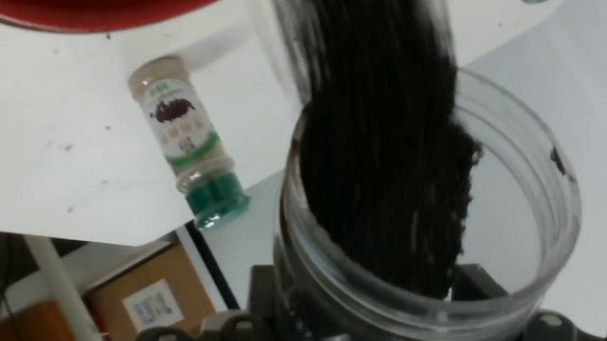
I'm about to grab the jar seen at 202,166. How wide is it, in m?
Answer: Around 0.034 meters, I'd say.
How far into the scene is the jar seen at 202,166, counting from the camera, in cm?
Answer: It's about 37.1 centimeters away.
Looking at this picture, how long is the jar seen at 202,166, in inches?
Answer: Estimated 4.1 inches.
